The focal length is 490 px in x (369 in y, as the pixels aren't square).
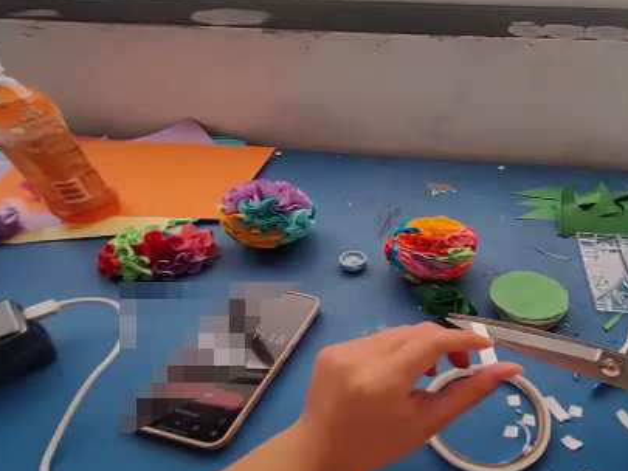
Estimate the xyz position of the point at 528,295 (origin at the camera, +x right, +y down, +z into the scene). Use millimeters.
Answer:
(178, 66, 384)

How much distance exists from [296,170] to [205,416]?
40.7 cm

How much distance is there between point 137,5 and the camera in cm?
64.5

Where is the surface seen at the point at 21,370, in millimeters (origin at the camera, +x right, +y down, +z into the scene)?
(-211, 132, 423)

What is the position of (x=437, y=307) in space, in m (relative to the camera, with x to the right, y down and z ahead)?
(0.099, 0.075, 0.380)

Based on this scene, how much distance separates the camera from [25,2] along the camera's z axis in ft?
2.28

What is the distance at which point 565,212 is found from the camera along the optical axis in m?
0.47

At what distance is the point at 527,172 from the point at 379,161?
200 mm

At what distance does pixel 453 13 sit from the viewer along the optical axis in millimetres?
519

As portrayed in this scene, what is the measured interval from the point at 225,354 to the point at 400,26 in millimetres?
490

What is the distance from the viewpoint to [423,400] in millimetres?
240

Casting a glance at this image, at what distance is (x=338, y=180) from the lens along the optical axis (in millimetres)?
617

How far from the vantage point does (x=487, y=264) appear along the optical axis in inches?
17.41

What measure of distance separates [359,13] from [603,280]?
18.46 inches

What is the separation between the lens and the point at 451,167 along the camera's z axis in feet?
2.06

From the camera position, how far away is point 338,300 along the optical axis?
0.44 metres
